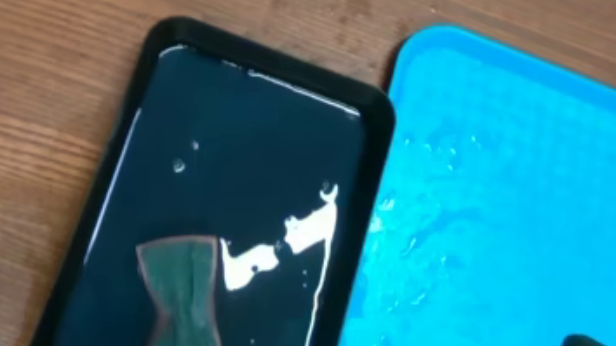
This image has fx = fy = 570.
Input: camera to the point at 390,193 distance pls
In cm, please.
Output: 44.4
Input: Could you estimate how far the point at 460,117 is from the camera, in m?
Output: 0.472
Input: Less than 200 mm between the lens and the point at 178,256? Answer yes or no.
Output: no
